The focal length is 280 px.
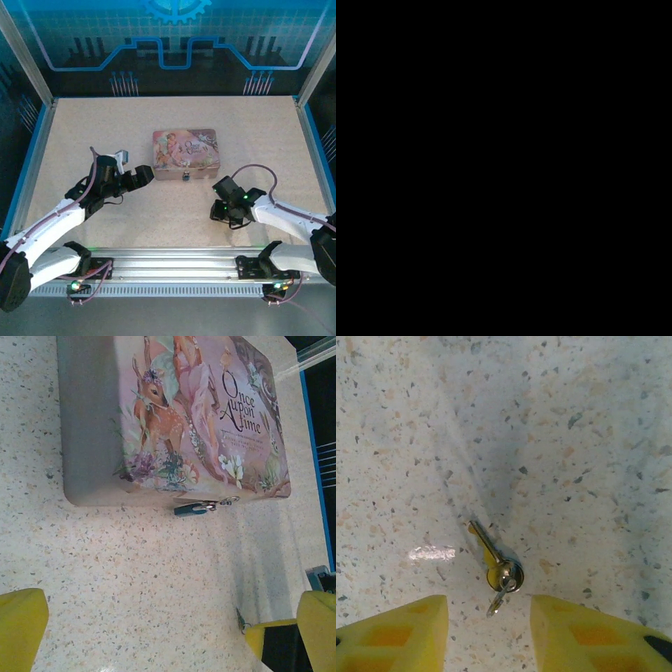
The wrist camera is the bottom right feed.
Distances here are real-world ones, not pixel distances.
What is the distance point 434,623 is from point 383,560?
0.051 metres

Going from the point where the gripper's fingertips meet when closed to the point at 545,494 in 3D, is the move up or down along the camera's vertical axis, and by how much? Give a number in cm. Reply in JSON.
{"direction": "up", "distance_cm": 3.9}

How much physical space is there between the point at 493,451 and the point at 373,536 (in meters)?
0.061

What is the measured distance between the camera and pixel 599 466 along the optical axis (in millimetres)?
86

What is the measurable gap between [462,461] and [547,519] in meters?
0.035

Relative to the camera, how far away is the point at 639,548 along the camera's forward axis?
0.090 metres

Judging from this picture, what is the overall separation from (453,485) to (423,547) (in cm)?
2.9

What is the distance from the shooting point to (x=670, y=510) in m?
0.086

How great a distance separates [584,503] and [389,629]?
0.068 metres

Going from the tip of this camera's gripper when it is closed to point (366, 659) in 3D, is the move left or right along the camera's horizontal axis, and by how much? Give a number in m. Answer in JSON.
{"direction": "left", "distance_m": 0.025}

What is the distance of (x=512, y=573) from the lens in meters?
0.100

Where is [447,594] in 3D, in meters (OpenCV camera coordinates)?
(-0.023, 0.037, 0.110)

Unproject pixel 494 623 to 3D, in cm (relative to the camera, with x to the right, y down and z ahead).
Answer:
(-0.4, 4.8, 10.9)

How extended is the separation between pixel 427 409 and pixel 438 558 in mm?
55

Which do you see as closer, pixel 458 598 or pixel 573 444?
pixel 573 444

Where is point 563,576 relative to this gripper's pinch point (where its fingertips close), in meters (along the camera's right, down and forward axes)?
(0.026, -0.010, 0.005)

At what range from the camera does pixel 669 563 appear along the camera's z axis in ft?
0.296

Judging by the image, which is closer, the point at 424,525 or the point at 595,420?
the point at 595,420

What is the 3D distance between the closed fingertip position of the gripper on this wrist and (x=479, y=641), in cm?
3.1

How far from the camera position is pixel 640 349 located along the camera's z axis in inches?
2.98

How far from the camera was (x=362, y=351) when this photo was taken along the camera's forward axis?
8.9 centimetres

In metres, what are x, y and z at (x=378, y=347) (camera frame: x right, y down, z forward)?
(-0.042, -0.052, 0.088)

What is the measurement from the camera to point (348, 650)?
57mm

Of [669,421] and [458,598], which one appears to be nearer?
[669,421]

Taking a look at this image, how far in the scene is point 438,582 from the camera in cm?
10.9
